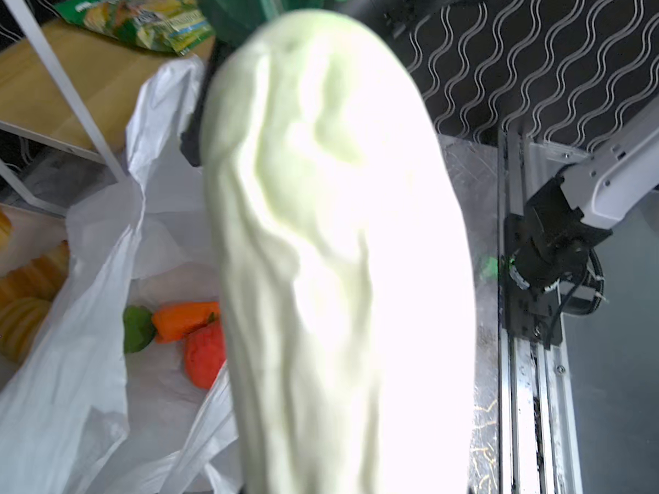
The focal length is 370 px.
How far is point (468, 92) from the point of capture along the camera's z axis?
0.656 meters

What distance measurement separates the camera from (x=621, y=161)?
335mm

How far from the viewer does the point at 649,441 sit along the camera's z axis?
400 mm

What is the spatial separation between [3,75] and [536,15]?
69.0cm

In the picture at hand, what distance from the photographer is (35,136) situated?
1.323 feet

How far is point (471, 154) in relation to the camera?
2.153ft

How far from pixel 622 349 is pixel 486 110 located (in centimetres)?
43.6

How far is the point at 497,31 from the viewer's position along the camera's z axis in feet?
1.851

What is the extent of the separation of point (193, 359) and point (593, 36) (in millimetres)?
684

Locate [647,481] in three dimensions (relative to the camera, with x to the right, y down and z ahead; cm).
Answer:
(35.5, 24.4, 37.8)

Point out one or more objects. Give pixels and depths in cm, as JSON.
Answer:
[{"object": "white radish", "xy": [343, 289], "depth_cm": 5.4}]

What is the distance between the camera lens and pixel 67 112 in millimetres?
416

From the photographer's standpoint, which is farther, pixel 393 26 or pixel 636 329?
pixel 636 329

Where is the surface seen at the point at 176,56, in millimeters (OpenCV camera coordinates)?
(-188, -221, 484)

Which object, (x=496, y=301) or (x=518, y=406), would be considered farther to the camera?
(x=496, y=301)

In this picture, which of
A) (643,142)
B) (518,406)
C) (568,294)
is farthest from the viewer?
(568,294)

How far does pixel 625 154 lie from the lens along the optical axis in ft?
1.092

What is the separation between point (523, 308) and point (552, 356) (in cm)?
6.6
